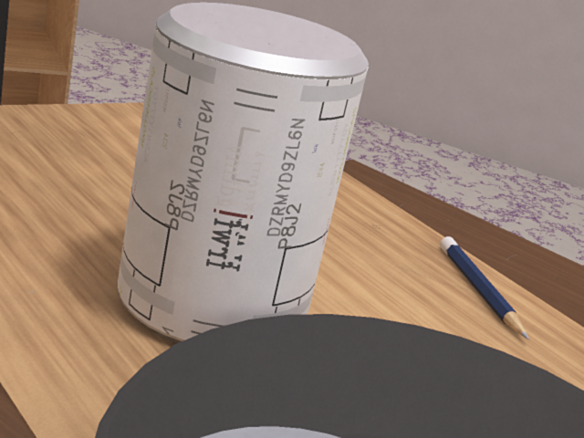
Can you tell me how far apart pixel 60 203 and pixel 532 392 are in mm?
222

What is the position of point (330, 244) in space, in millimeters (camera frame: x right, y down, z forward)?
(18, 12, 436)

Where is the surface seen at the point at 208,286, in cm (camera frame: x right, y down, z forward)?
(-2.8, 2.3, 31.7)

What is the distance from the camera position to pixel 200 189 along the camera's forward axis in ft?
1.00

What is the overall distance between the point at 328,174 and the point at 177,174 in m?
0.05

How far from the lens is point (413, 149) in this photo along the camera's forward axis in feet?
11.82

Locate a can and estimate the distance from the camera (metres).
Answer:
(235,166), 0.299 metres

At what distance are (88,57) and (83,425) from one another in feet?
12.15

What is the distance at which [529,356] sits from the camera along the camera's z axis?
37.7 cm

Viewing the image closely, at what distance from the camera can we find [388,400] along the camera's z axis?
1.018ft

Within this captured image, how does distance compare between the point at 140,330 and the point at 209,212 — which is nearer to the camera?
the point at 209,212

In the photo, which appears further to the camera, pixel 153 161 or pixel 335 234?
pixel 335 234

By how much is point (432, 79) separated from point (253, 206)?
136.61 inches

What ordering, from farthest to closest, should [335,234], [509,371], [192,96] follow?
[335,234] → [509,371] → [192,96]

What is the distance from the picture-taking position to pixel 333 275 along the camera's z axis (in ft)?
1.34

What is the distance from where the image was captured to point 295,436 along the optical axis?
0.286ft

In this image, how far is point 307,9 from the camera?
3.79m

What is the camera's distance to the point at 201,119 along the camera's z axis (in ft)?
0.97
